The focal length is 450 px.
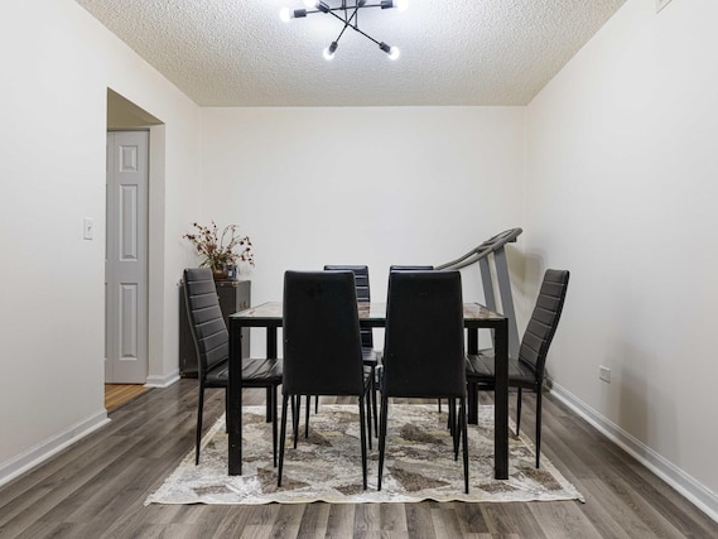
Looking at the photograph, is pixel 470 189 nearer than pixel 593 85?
No

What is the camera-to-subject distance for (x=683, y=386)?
191cm

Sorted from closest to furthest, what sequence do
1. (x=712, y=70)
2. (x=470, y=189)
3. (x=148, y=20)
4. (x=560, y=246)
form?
(x=712, y=70)
(x=148, y=20)
(x=560, y=246)
(x=470, y=189)

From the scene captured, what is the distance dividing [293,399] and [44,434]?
1.24 metres

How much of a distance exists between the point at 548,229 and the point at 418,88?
5.25 feet

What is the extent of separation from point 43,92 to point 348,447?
2393mm

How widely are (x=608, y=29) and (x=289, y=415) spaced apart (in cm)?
309

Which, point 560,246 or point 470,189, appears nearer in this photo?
point 560,246

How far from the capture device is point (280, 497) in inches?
72.9

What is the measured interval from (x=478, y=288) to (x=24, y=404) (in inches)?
136

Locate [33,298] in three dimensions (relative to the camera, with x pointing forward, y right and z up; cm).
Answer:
(221, -158, -14)

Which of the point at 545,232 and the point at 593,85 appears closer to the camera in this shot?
the point at 593,85

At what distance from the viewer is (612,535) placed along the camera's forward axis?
1.58 metres

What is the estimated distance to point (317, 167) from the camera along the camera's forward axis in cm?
428

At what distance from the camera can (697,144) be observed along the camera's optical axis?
1.82 meters

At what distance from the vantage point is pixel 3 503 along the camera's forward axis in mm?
1835

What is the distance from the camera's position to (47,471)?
2.13m

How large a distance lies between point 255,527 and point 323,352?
0.69 metres

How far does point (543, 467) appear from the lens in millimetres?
2110

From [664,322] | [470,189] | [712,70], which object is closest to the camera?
[712,70]

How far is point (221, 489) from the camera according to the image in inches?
76.0

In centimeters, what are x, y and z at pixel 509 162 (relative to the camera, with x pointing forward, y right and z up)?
(420, 142, 102)

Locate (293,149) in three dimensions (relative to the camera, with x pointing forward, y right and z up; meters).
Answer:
(4.28, -0.62, 1.14)
